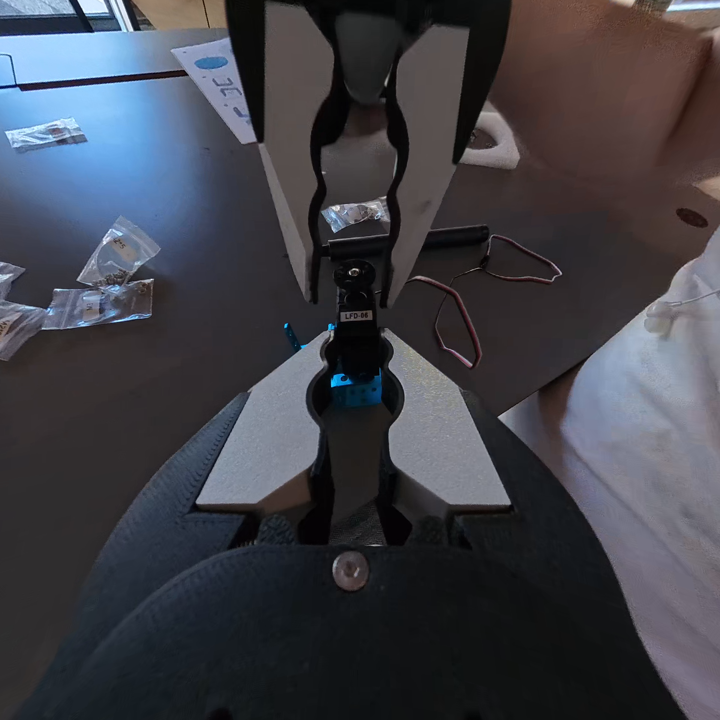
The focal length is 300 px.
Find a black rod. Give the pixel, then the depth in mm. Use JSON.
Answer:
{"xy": [455, 236], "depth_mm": 279}

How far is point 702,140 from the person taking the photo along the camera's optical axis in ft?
0.689

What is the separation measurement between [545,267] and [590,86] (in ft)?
0.429

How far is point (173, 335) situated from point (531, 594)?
0.237m

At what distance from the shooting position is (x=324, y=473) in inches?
3.15

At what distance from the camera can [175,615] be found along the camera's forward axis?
0.149 ft

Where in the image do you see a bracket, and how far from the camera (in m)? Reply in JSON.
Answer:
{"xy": [354, 393], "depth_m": 0.162}

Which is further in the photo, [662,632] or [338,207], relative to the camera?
[338,207]

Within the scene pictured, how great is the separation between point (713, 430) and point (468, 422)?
0.146 meters

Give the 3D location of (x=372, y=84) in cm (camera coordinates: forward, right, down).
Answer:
(14.2, 0.6, -12.9)

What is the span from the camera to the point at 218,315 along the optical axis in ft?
0.741

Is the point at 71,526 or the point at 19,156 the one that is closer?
the point at 71,526

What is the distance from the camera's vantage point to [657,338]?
0.625 ft

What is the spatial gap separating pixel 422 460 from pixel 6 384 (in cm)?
25.9

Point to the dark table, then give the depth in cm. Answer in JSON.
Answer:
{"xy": [176, 218], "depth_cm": 27.4}

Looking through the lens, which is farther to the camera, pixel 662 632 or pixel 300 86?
pixel 662 632

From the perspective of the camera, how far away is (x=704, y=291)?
0.179 metres

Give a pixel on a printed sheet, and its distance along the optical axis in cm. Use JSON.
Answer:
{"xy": [222, 89], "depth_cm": 40.3}

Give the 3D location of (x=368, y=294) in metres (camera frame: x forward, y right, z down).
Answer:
(0.149, 0.004, -0.032)

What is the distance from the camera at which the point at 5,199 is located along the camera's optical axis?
264 millimetres

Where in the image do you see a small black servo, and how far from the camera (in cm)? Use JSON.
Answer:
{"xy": [357, 334], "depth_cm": 14.0}

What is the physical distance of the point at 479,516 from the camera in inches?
2.43
